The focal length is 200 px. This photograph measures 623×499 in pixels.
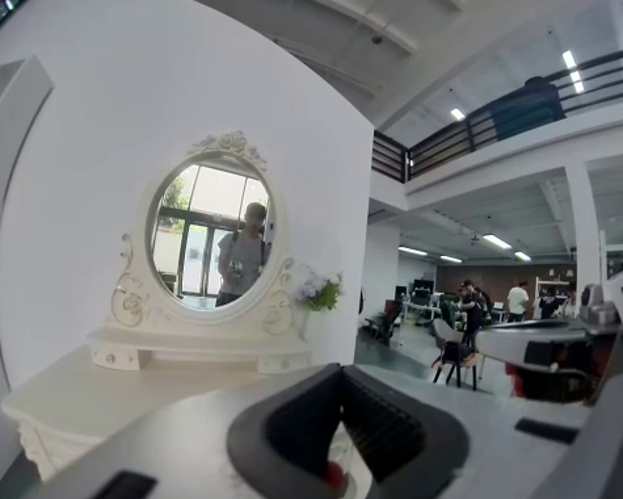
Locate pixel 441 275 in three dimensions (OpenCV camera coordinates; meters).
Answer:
(3.728, 0.706, 4.910)

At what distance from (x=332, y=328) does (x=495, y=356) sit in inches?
30.36

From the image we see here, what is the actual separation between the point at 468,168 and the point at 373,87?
3742 millimetres

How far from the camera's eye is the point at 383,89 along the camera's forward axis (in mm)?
4082

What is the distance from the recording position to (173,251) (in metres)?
0.645

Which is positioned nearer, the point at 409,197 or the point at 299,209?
the point at 299,209

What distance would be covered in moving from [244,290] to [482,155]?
9.231ft

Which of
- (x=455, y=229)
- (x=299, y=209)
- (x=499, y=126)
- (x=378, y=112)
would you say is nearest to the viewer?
(x=299, y=209)

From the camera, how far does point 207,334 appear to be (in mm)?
631

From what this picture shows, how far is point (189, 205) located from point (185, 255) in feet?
0.586

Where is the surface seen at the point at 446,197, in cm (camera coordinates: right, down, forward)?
(184.7, -76.1, 232.9)

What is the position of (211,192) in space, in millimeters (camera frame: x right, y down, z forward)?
(-373, -214, 708)

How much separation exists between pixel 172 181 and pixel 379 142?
3.376 meters

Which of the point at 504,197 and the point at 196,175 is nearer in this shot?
the point at 196,175

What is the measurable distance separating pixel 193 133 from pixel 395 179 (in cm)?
320.3

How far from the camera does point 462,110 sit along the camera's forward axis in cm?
366.6

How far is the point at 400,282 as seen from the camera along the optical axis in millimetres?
4696

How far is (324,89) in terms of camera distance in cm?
94.1

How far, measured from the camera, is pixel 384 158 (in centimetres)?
310.9

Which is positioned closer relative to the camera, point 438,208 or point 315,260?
point 315,260

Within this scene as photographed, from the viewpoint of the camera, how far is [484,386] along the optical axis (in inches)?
66.90

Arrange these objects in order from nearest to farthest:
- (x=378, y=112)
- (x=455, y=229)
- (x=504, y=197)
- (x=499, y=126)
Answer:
(x=499, y=126)
(x=504, y=197)
(x=455, y=229)
(x=378, y=112)

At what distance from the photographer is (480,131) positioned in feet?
6.174
